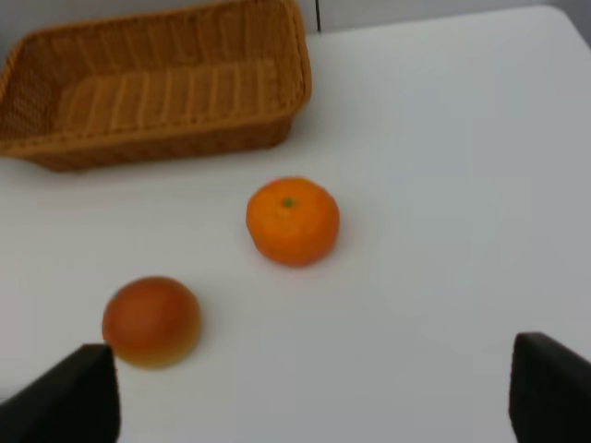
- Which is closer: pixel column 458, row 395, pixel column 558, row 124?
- pixel column 458, row 395
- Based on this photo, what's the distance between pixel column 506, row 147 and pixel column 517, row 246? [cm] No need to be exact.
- 11 cm
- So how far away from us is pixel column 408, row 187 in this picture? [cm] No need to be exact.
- 48 cm
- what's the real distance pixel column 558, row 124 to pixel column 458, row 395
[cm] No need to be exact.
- 28 cm
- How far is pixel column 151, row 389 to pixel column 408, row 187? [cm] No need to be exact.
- 26 cm
